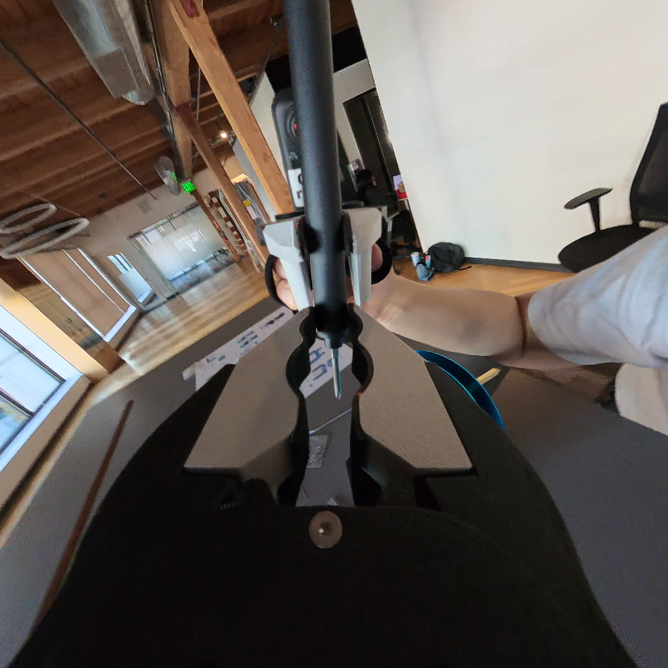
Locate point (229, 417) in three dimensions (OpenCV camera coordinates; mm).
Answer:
(-29, 23, 76)

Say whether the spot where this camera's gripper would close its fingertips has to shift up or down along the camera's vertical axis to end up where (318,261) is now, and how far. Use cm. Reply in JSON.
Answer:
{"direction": "up", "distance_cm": 1.8}

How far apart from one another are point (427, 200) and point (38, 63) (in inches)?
148.54

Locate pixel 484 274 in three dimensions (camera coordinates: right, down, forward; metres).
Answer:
(1.457, -0.576, 2.707)

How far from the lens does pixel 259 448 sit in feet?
0.224

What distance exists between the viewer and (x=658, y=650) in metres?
0.143

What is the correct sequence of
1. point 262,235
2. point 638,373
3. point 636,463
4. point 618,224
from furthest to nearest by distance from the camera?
point 618,224, point 638,373, point 636,463, point 262,235

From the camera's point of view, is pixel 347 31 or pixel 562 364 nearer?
pixel 562 364

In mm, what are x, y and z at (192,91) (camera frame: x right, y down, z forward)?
(-2030, -3470, 4013)

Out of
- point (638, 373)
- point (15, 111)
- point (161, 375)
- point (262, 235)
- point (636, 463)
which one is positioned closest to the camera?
point (262, 235)

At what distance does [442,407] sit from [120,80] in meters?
3.726

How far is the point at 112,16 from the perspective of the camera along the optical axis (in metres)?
1.832

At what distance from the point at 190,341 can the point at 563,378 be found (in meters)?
5.080

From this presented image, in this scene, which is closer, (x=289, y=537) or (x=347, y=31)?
(x=289, y=537)

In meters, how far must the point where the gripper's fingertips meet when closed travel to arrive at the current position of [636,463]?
0.253

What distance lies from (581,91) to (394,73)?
5.088 feet

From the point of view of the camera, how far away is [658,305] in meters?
0.214

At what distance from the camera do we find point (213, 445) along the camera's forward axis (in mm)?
69

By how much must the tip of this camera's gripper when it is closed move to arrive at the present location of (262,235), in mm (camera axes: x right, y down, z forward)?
(-45, -49, 26)

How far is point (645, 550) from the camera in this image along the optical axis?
171mm

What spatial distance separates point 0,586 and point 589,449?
0.731 m

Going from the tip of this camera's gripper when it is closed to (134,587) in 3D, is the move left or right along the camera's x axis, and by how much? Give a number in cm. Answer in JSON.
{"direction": "left", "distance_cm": 3.1}

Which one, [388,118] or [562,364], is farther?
[388,118]

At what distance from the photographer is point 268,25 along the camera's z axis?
3816 mm

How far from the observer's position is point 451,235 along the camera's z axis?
300.9cm

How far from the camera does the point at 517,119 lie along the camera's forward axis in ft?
6.276

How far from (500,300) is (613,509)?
202mm
